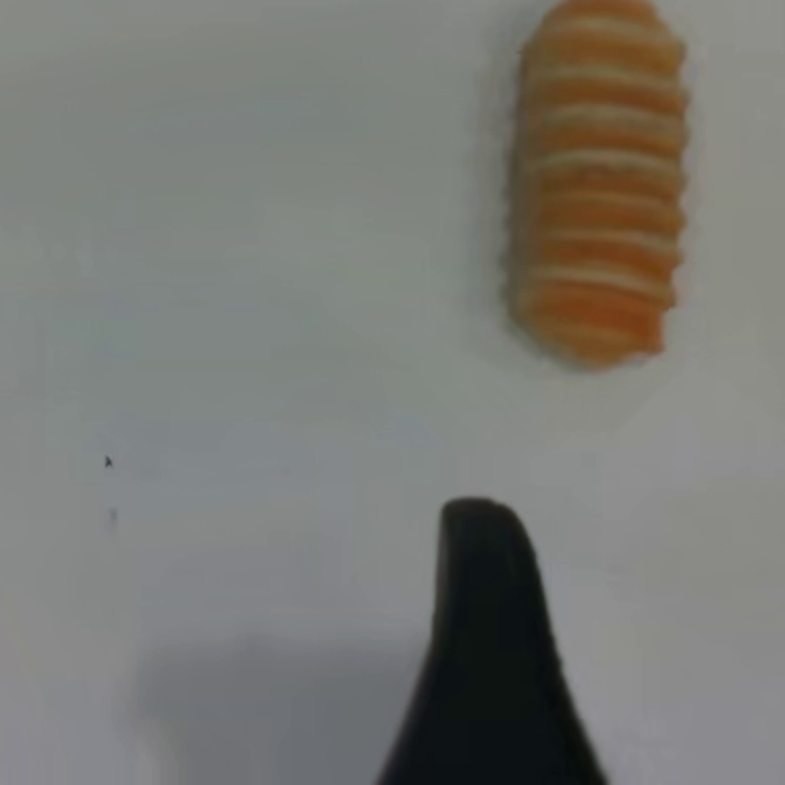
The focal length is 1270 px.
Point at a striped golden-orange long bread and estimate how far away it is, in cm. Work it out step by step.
Position in the image: (601, 175)
Edge pixels: (509, 178), (684, 183)
Size in the image = √((684 − 509)² + (183 − 178)²) = 175 px
Physical size ≈ 6.4 cm
Distance = focal length × physical size / size in the image = 1270 × 6.4 / 175 = 46.4 cm
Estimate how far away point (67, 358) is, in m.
0.50
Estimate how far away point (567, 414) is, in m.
0.48
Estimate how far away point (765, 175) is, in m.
0.51
